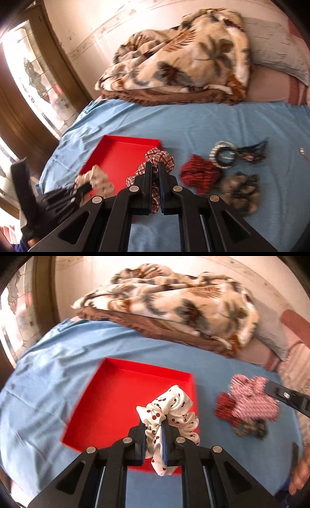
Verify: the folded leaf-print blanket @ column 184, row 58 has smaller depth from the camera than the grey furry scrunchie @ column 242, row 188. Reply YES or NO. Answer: NO
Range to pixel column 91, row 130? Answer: 21.7 inches
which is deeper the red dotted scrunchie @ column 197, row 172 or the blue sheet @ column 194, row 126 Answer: the blue sheet
